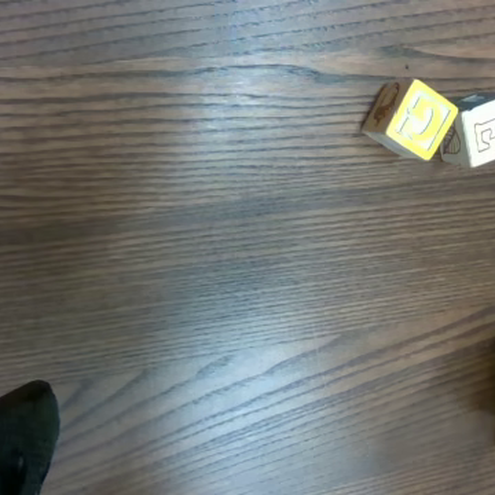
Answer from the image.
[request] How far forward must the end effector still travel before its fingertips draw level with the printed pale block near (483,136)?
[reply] 159 millimetres
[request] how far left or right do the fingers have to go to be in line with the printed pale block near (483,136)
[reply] 104 millimetres to the right
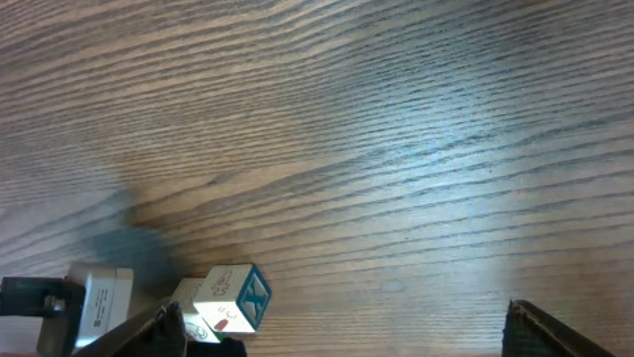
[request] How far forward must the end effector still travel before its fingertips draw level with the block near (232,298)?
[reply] 117 millimetres
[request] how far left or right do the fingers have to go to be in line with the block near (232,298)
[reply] 63 millimetres to the left
